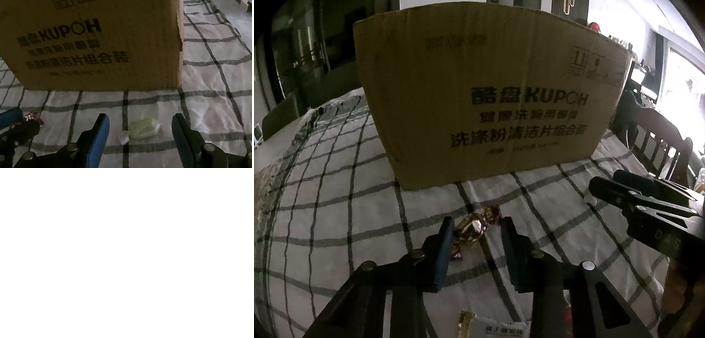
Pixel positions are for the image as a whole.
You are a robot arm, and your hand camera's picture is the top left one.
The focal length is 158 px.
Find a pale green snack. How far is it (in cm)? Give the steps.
Pixel: (144, 127)
Endpoints: (127, 132), (160, 124)
Span in the image = √((160 − 127)² + (132 − 124)²) = 34 px
Actual span ≈ 3.2 cm
Depth = focal length × actual span ÷ span in the image = 158 × 3.2 ÷ 34 = 14.9 cm
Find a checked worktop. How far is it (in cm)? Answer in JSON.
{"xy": [215, 57], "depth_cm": 19.4}
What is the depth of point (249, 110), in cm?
13.0
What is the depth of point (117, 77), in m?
0.16
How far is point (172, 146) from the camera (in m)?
0.12
